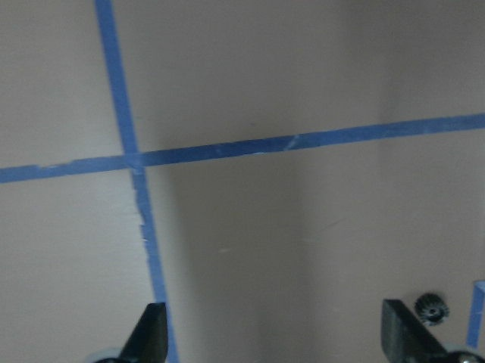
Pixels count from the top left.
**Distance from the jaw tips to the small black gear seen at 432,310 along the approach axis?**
12 cm

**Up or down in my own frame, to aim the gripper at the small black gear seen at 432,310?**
down

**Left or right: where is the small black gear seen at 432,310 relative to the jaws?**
right

